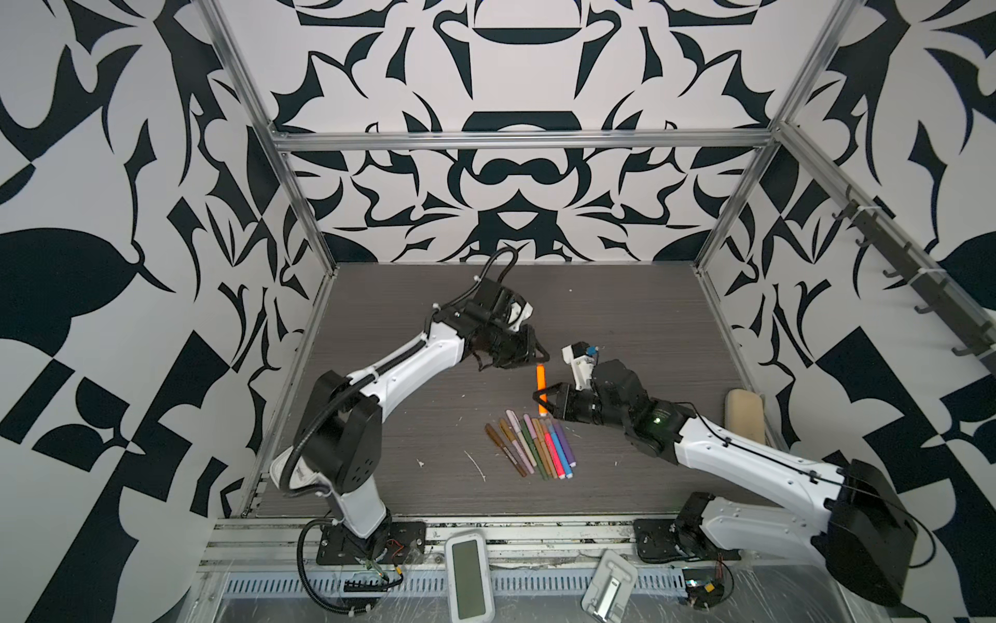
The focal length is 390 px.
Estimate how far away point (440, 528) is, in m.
0.78
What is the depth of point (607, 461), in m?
0.85
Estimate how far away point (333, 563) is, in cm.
72.8
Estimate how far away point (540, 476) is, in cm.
83.2
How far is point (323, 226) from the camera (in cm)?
116.3
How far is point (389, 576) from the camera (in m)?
0.72
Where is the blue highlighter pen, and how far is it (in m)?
(568, 474), 0.824 m
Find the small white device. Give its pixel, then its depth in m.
(608, 593), 0.683 m
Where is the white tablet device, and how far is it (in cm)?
(470, 569), 68.7 cm
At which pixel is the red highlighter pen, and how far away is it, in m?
(545, 431), 0.882 m
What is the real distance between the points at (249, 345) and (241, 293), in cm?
12.1
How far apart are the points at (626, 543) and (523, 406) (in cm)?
33.6
